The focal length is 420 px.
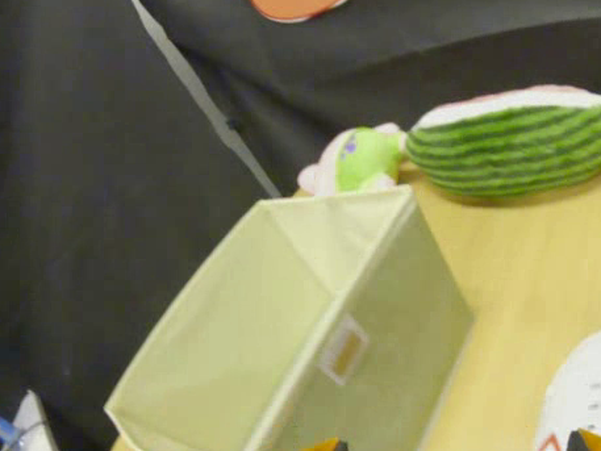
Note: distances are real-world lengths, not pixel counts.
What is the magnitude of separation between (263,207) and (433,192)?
0.292 metres

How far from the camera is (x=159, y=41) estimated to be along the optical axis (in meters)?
0.931

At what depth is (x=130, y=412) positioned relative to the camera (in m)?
0.320

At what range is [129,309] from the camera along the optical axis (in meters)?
0.968

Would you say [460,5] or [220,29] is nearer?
[460,5]

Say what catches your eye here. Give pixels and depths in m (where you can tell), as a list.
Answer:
- pale fabric storage box (297, 337)
- watermelon plush (521, 142): 0.405 m
- round wooden bench (600, 271): 0.320 m

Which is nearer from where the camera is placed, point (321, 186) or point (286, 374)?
point (286, 374)

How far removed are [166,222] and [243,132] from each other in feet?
1.029

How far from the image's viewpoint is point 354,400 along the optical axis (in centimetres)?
23.4

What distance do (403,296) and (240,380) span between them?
0.216 meters

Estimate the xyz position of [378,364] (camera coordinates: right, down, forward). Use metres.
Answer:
(0.046, 0.101, 0.252)

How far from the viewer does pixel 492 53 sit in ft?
1.946

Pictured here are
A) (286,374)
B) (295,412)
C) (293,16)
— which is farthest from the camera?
(293,16)

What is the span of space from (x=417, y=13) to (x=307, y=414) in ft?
2.271

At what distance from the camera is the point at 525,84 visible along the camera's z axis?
59.7 cm

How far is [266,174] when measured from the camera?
1.122m

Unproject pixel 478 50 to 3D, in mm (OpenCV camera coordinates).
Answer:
(262, -344, 605)

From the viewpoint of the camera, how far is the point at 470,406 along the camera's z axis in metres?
0.283
